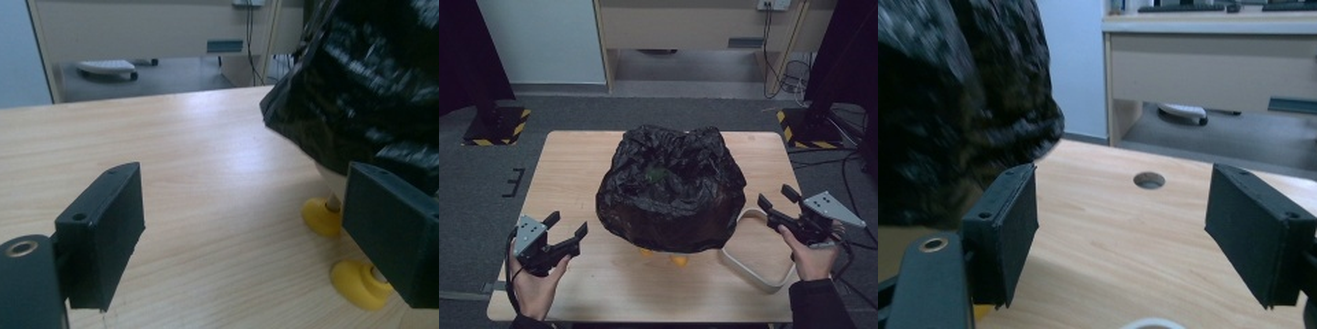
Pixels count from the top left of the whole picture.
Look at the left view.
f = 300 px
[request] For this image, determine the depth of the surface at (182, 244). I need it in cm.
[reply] About 28.3 cm from the camera.
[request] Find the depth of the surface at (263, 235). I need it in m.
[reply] The surface at (263, 235) sits about 0.303 m away.
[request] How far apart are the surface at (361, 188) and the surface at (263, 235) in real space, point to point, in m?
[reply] That's roughly 0.222 m.
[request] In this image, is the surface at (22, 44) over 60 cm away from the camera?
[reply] yes
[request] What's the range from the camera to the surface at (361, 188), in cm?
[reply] Roughly 9.0 cm.
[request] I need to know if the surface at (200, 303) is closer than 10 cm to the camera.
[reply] no
